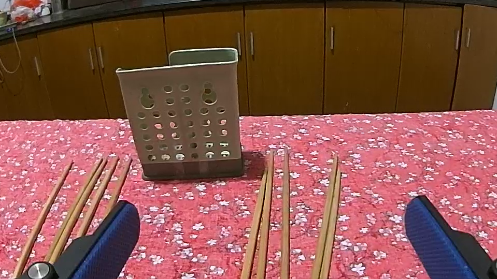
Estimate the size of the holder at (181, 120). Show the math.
Physical size ≈ 15.6 cm
Edges: (176, 52), (183, 179)
Size in pixels = sqrt((183 - 176)^2 + (179 - 52)^2) = 127 px
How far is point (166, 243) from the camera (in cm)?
27.7
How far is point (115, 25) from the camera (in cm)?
137.6
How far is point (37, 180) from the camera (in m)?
0.354
